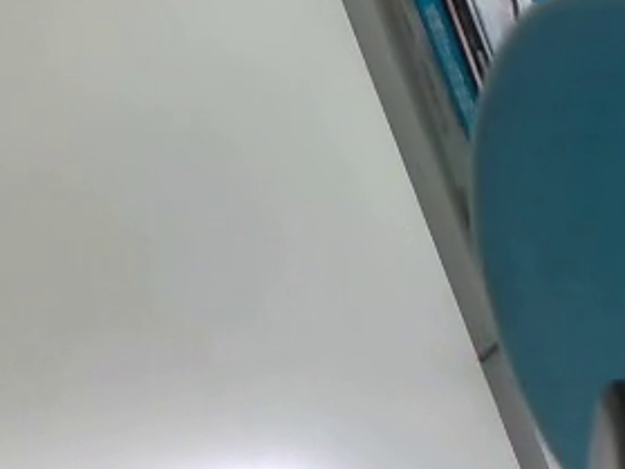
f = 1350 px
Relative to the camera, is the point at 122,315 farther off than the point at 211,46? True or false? False.
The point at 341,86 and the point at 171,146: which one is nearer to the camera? The point at 171,146.
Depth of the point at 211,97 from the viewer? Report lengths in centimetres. 85.6 centimeters.
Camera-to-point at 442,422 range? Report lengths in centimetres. 102.0 centimeters.
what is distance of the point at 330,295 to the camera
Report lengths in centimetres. 91.2 centimeters.
